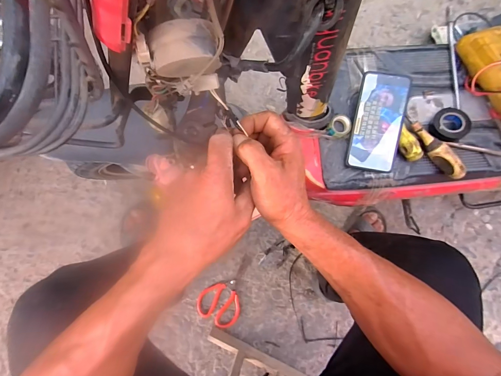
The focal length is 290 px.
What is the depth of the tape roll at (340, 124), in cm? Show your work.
Edge pixels: (327, 126), (351, 126)
True size parallel to the image plane ~ 4.1 cm
Apparent size = 351 - 327 = 24 px
Depth = focal length * true size / apparent size = 290 * 4.1 / 24 = 49.5 cm
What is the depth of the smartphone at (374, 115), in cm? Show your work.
Edge pixels: (388, 73), (367, 170)
True size parallel to the image plane ~ 16.8 cm
Apparent size = sqrt((388 - 367)**2 + (170 - 73)**2) = 99 px
Depth = focal length * true size / apparent size = 290 * 16.8 / 99 = 49.2 cm
